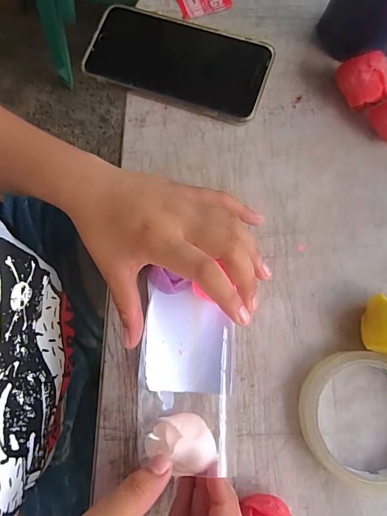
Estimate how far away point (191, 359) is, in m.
0.238
